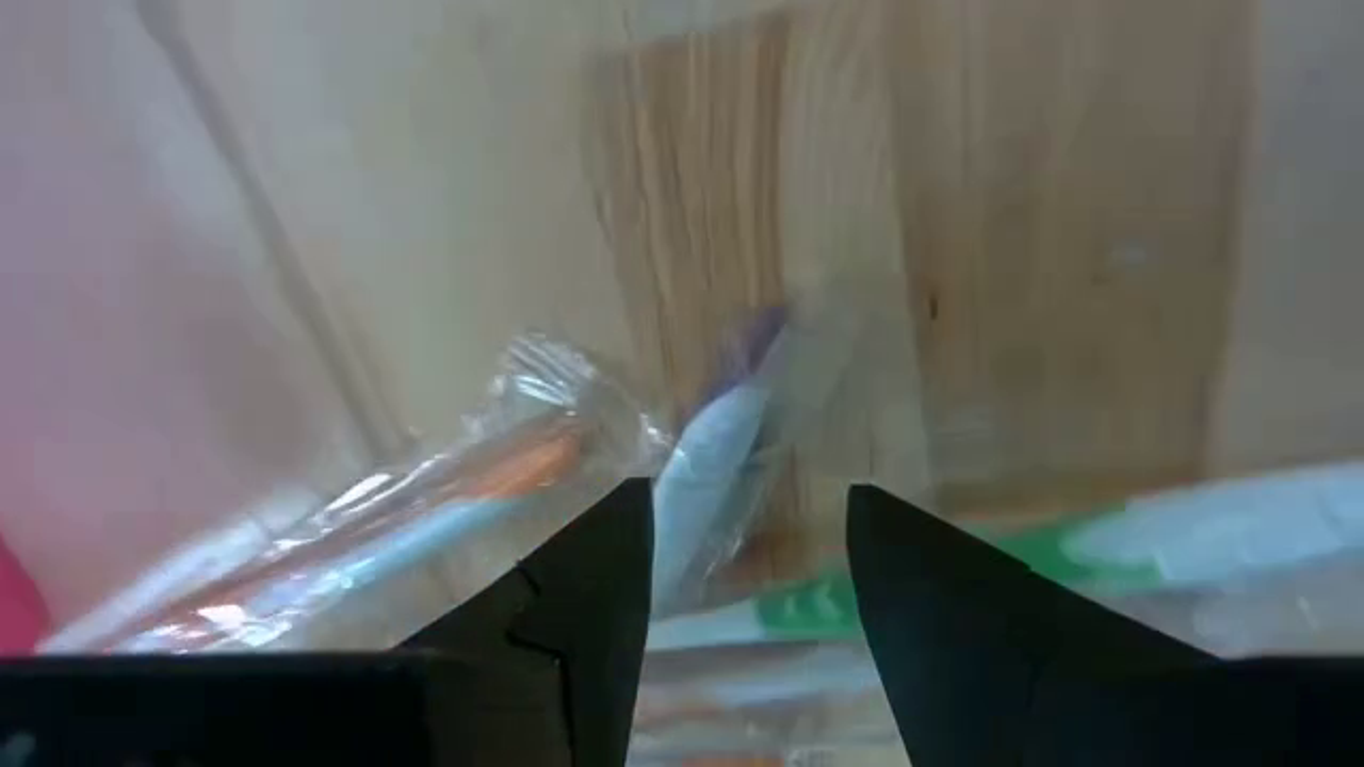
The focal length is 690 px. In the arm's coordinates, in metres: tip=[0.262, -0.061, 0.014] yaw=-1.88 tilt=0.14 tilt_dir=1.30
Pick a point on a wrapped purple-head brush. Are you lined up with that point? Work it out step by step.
Wrapped purple-head brush: pixel (715, 435)
Where the gripper would land: (755, 477)
Error right in the image ≈ -0.007 m
Error up in the image ≈ 0.008 m
Image right, in the arm's axes = (cos(yaw), sin(yaw)) = (cos(-1.88), sin(-1.88)) = (-0.304, -0.953)
Image up, in the arm's axes = (-sin(yaw), cos(yaw)) = (0.953, -0.304)
Move = error right × image right + error up × image up = -0.007 × (-0.304, -0.953) + 0.008 × (0.953, -0.304) = (0.010, 0.004) m
Goal = tip + move = (0.262, -0.061) + (0.010, 0.004) = (0.272, -0.057) m
Distance to move = √(0.010² + 0.004²) = 0.011 m
Lined up (within 0.02 m)? 0.011 < 0.02, so yes
